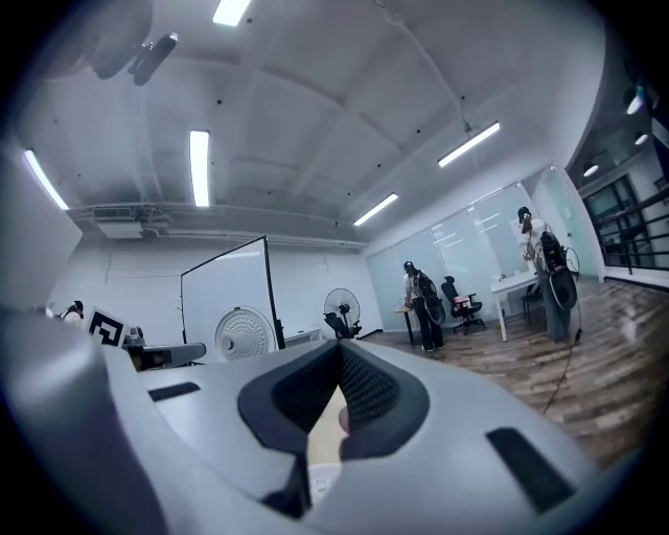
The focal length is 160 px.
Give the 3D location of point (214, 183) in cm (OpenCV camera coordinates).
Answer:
(-245.9, -158.6, 239.9)

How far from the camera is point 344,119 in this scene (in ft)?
6.442

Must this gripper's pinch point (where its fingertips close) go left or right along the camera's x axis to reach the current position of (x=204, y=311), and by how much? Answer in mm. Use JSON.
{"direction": "left", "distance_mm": 1132}

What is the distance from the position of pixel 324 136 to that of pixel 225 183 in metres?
2.122

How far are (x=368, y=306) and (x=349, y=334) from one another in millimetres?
1542

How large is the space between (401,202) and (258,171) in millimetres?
3590

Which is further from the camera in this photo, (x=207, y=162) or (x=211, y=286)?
(x=207, y=162)

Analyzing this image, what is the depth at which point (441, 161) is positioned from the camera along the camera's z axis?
2038 millimetres

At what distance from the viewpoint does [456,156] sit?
6.228 feet

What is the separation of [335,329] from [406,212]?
3.499m

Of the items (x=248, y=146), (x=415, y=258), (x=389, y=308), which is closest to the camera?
(x=248, y=146)

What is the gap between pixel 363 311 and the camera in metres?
4.420

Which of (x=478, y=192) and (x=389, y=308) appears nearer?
(x=478, y=192)

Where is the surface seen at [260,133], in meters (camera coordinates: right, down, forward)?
(-1.248, -2.059, 1.888)

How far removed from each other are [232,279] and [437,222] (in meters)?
4.014

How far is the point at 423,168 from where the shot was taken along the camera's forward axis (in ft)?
10.432

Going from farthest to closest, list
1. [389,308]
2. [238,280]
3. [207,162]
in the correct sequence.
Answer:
[389,308], [207,162], [238,280]

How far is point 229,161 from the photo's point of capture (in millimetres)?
2129

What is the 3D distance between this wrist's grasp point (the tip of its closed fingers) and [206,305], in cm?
148.1

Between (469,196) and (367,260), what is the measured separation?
10.990 feet

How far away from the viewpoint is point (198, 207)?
2.311m

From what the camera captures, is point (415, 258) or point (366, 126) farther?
point (415, 258)

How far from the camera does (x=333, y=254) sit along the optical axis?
4640 mm

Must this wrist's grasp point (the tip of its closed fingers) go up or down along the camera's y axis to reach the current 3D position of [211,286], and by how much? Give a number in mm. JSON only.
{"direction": "down", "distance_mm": 132}

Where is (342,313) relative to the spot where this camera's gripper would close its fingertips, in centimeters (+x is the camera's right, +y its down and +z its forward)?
(4.4, 87.1, 272.5)

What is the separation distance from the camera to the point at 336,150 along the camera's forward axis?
2.619 m

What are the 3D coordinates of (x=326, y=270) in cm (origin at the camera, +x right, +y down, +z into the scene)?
(-37.5, 16.3, 429.3)
